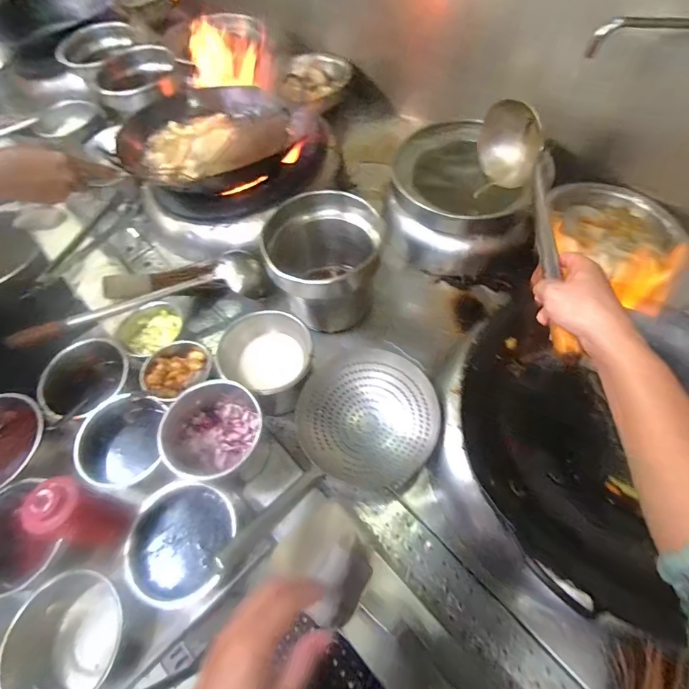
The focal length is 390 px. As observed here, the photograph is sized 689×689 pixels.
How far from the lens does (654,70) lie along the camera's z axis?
28.41 inches

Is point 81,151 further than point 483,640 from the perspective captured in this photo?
Yes

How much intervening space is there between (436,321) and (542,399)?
12.33 inches

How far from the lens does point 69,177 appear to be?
2.160 feet

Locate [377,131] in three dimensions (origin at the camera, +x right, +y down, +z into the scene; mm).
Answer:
(103, -675, 1244)

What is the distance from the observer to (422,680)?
1.595 feet

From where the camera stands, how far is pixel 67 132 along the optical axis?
1106mm

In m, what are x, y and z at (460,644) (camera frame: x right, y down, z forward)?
(0.163, 0.422, 0.552)

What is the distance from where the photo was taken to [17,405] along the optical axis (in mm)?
710

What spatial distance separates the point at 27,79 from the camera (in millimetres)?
1267

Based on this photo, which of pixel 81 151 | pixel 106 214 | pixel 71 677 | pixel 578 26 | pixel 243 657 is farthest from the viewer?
pixel 81 151

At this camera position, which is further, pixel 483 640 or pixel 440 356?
pixel 440 356

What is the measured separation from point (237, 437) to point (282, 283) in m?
0.289

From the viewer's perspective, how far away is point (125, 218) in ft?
3.404

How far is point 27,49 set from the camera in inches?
48.22

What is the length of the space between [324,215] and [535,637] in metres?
0.755

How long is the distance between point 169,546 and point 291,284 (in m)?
0.467

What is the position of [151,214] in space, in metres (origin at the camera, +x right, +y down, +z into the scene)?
(-0.483, -0.326, 0.984)

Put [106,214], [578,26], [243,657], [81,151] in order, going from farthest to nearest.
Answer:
1. [81,151]
2. [106,214]
3. [578,26]
4. [243,657]

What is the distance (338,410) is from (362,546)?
0.766 feet

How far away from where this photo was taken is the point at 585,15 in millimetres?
762

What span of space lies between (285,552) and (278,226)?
57.1 centimetres

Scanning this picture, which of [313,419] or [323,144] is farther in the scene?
[323,144]
